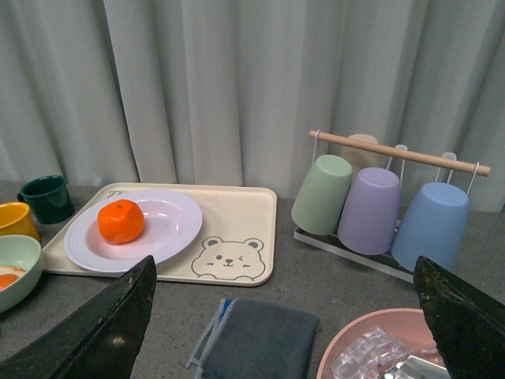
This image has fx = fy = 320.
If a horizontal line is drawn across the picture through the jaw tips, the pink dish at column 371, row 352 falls below it.
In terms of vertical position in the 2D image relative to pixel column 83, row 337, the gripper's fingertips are further up.
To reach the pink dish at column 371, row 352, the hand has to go right.
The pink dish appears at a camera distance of 29.2 centimetres.
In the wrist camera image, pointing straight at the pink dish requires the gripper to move down.
